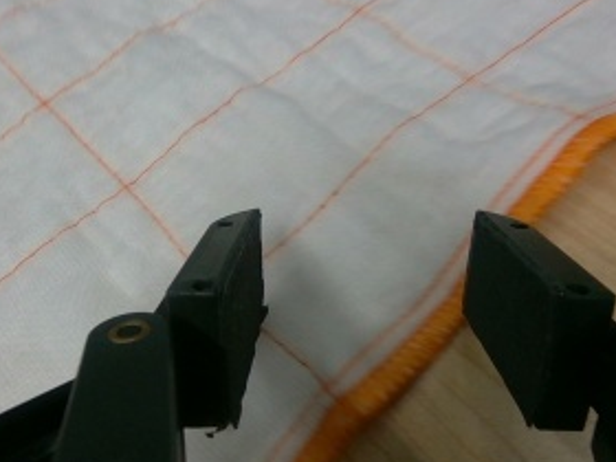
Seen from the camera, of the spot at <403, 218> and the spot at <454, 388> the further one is the spot at <403, 218>.
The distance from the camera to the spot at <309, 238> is one hundred twenty-five millimetres.
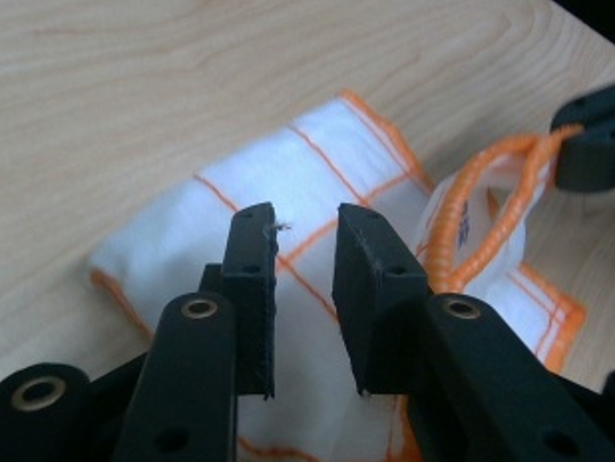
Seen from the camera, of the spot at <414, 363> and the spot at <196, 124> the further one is the spot at <196, 124>.
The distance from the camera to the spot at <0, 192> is one hundred thirty-three millimetres.
